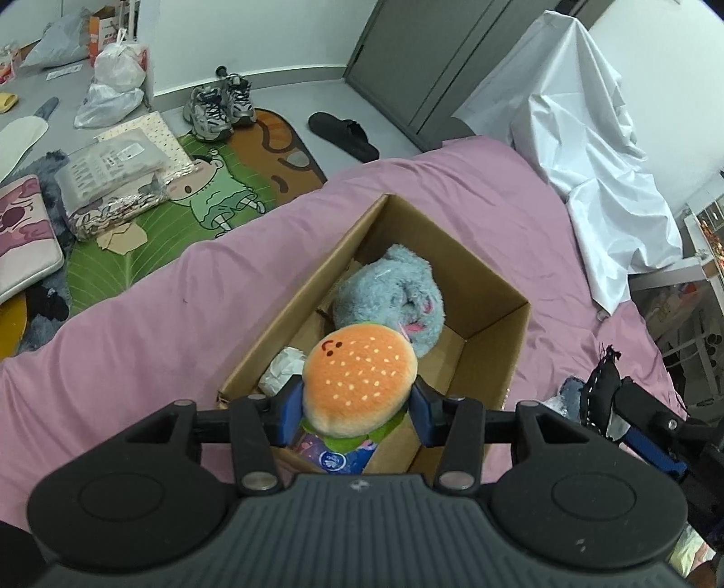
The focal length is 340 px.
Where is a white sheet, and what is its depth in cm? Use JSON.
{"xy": [551, 101], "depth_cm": 50.8}
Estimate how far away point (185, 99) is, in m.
0.885
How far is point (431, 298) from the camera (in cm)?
24.9
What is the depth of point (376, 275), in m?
0.235
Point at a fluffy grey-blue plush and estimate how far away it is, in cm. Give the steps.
Location: (396, 292)
Edge pixels: (347, 279), (444, 313)
Size in the image = sqrt((444 - 347)^2 + (313 - 279)^2) = 103 px
Real size: about 7.6 cm
Distance = focal length * real size / size in the image = 340 * 7.6 / 103 = 25.1 cm
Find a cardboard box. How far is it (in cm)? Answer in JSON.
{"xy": [473, 358], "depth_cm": 28.0}
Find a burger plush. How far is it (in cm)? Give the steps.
Location: (358, 376)
Edge pixels: (303, 381), (414, 379)
Size in the image = sqrt((414 - 303)^2 + (381 - 379)^2) = 111 px
Real size: about 4.3 cm
Distance = focal length * real size / size in the image = 340 * 4.3 / 111 = 13.2 cm
